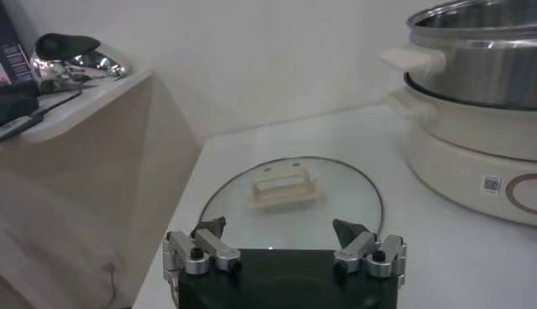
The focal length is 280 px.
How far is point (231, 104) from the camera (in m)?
0.69
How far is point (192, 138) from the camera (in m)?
0.73
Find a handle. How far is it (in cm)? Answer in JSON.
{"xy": [414, 59], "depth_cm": 30.0}
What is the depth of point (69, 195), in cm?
83.7
